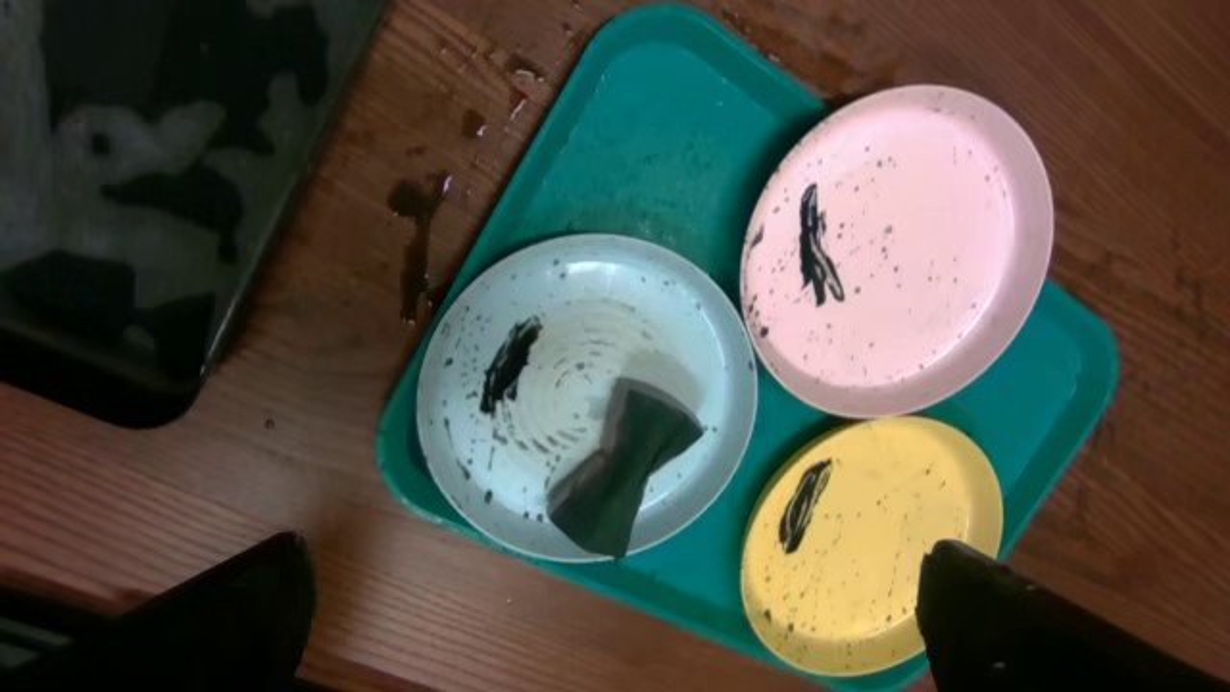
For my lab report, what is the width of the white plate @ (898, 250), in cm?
I'd put it at 18.2 cm.
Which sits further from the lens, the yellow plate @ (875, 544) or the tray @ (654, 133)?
The yellow plate lies farther out.
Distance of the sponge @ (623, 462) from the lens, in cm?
The camera is 33.9 cm from the sponge @ (623, 462).
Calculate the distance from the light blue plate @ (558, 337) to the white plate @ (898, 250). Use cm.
20.3 cm or so.
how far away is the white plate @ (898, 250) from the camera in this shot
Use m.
I'd estimate 0.361 m.
